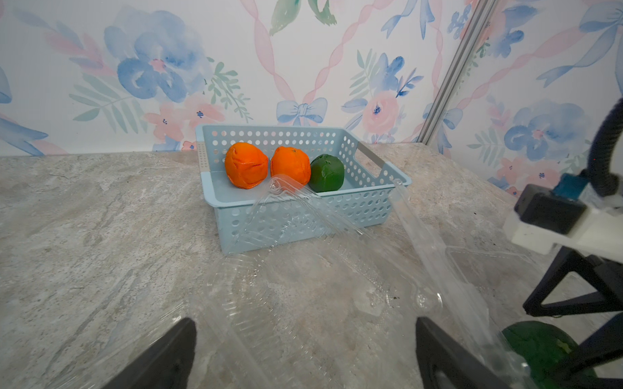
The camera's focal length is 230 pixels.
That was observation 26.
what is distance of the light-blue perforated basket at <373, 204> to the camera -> 0.350 meters
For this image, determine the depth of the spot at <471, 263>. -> 0.372 meters
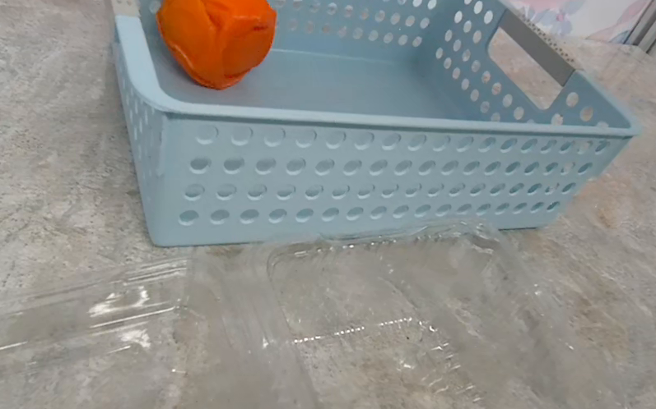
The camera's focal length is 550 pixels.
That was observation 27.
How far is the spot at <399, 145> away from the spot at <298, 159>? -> 0.051 meters
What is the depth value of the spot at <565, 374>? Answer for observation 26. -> 0.182 meters
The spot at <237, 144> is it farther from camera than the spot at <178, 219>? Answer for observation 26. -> Yes
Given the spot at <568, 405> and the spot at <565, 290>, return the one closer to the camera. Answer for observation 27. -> The spot at <568, 405>
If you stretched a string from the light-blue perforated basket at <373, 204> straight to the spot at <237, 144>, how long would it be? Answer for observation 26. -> 0.238 meters
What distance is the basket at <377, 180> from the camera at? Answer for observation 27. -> 0.283 meters
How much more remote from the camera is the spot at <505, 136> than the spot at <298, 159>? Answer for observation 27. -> 0.042 meters
